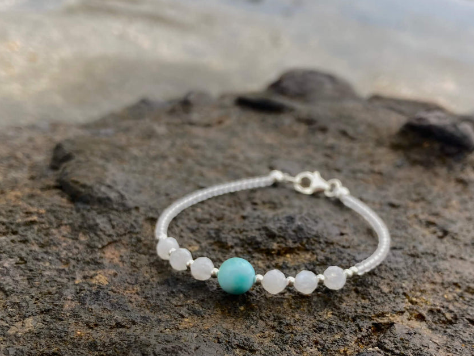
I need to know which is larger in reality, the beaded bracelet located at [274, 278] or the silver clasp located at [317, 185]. the beaded bracelet
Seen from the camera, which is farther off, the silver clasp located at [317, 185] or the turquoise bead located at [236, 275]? the silver clasp
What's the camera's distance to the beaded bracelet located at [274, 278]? approximately 20.8 cm
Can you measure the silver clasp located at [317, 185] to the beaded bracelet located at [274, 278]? approximately 4.9 cm
